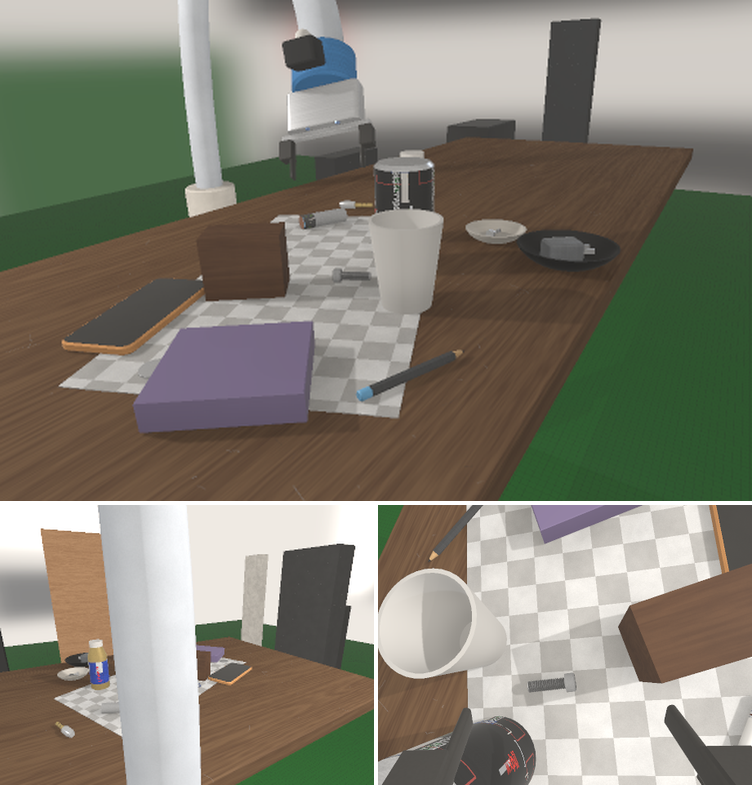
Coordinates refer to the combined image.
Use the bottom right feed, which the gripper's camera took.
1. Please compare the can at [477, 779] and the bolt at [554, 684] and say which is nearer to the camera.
can
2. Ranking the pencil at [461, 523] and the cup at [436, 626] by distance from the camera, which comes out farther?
pencil
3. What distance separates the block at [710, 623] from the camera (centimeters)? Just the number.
14.9
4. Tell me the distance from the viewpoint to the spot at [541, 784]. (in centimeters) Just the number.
21.0
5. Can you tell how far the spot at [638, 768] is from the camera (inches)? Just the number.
8.1
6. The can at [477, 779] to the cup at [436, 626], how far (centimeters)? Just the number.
13.2
